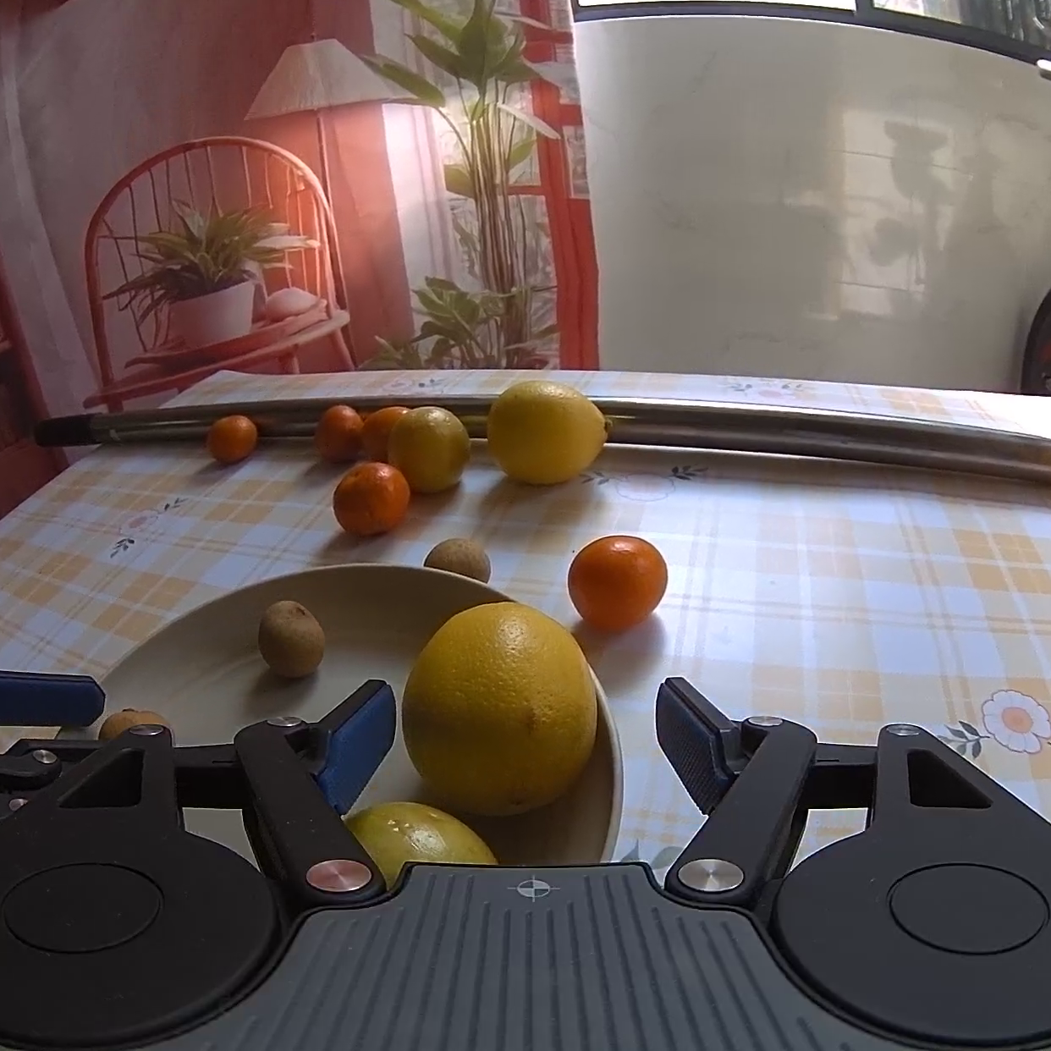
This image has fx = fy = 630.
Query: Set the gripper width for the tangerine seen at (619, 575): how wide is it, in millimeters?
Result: Close to 38 mm.
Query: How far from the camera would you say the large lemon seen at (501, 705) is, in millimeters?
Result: The camera is 151 mm from the large lemon seen at (501, 705).
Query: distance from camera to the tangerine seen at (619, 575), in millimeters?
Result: The depth is 232 mm.
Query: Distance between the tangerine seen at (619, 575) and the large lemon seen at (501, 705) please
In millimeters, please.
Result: 94 mm
